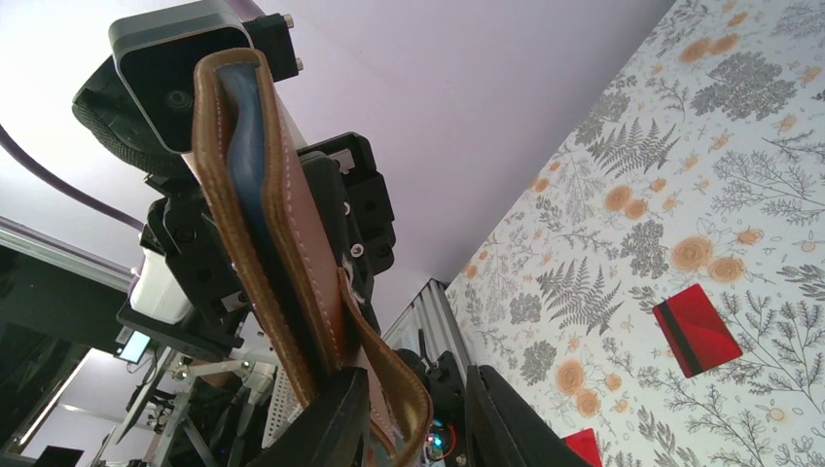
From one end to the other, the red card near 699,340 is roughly 79 mm.
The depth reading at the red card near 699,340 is 401 mm.
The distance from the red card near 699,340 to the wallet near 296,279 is 448 mm.
